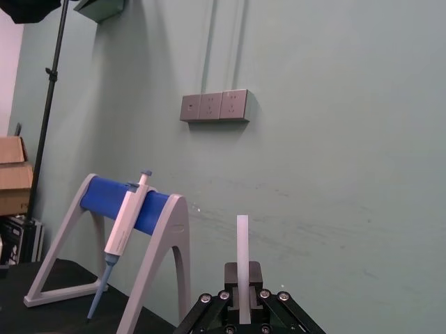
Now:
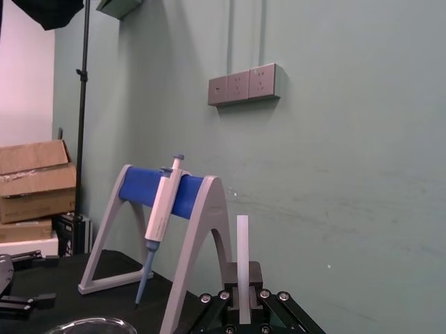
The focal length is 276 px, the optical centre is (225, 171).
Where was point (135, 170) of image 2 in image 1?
[100, 181]
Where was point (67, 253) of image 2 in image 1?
[12, 259]
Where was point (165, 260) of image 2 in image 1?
[121, 274]
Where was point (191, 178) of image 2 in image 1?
[156, 194]
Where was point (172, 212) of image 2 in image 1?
[134, 227]
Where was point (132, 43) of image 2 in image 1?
[108, 48]
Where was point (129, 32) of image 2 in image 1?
[106, 36]
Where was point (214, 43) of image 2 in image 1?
[192, 61]
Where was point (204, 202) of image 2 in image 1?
[168, 219]
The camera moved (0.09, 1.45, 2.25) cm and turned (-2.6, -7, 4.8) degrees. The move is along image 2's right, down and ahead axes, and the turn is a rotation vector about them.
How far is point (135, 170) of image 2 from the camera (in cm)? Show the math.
In image 1: (100, 181)
Lens distortion: small
With the camera's turn undone = (100, 181) rotated by (2.6, 7, -4.8) degrees = (139, 177)
Disparity in y = 177 - 170 = 7 px, too small to triangulate
Depth by eye ≈ 58.7 cm
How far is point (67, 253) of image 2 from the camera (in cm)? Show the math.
In image 1: (12, 259)
Lens distortion: small
With the camera's turn undone = (12, 259) rotated by (2.6, 7, -4.8) degrees = (70, 254)
Disparity in x = 70 - 67 = 3 px, too small to triangulate
Depth by eye ≈ 162.9 cm
